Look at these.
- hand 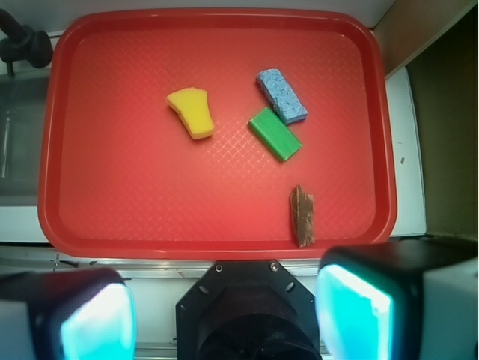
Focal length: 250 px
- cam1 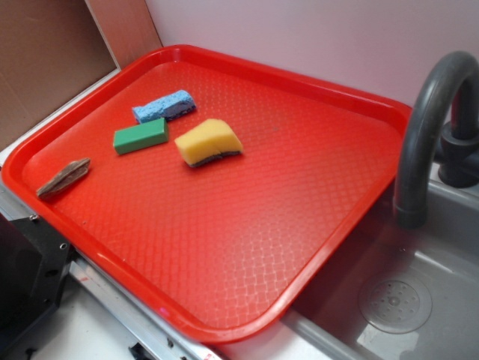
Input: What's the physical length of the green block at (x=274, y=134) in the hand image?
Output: 6.1 centimetres
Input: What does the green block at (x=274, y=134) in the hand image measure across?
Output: 3.1 centimetres
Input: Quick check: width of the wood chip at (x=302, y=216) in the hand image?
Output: 2.5 centimetres
